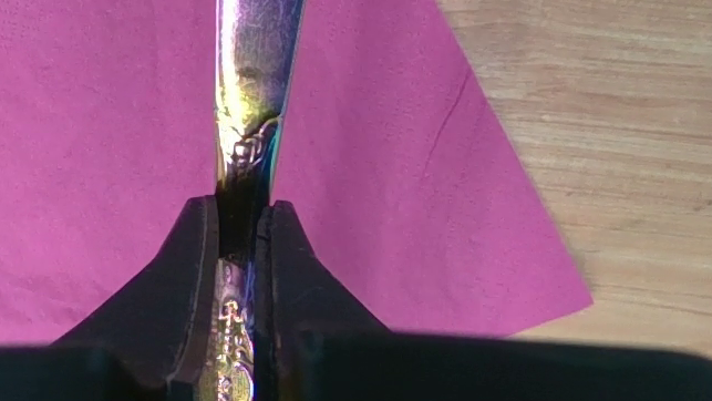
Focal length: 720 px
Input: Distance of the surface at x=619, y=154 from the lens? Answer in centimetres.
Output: About 23.4 cm.
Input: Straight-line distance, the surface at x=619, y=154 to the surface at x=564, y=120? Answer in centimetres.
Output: approx 2.0 cm
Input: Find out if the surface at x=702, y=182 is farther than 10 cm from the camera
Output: yes
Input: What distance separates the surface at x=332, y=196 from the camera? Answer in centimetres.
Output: I'd estimate 23.6 cm.
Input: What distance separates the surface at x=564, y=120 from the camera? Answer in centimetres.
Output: 23.0 cm or so.
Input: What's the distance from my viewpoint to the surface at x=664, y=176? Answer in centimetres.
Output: Roughly 23.6 cm.
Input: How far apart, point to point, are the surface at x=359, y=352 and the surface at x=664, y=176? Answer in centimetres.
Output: Roughly 22.2 cm.
